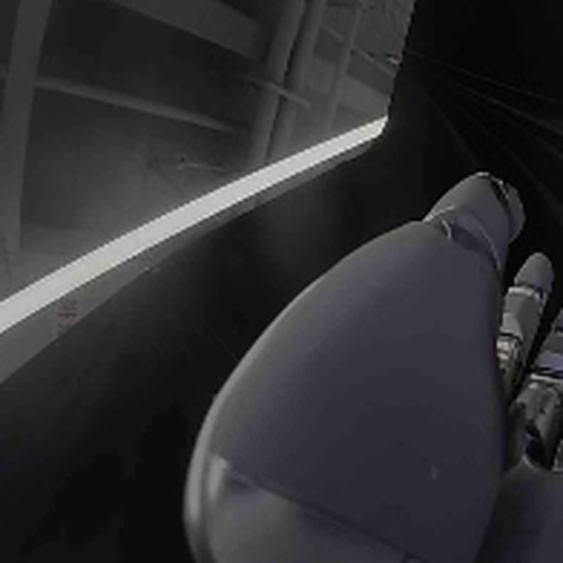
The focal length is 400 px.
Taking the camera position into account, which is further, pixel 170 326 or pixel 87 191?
pixel 87 191

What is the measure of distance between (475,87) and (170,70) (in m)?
1.857

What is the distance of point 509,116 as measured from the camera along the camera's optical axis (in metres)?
1.041

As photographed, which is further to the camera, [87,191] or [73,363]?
[87,191]

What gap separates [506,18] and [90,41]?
203.5 centimetres

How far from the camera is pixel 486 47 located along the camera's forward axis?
44.29 inches

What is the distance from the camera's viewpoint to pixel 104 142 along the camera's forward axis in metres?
2.186

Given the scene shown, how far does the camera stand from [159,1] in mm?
1949

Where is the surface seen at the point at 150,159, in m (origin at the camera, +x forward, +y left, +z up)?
(2.446, 0.857, 0.587)

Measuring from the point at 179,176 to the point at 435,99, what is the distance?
1872mm

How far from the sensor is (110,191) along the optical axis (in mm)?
2331

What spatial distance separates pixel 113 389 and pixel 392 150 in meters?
1.015

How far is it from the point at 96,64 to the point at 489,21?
77.93 inches

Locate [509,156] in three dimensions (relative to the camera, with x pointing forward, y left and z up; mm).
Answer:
(958, -651, 285)

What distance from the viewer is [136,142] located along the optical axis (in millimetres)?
2330

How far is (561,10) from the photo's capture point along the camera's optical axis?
34.90 inches

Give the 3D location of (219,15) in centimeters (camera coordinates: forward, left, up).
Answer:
(230.1, 47.0, 132.5)

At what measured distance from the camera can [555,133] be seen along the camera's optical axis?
3.032 ft

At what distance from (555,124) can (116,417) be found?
4.307 ft

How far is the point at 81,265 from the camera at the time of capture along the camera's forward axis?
4.737ft
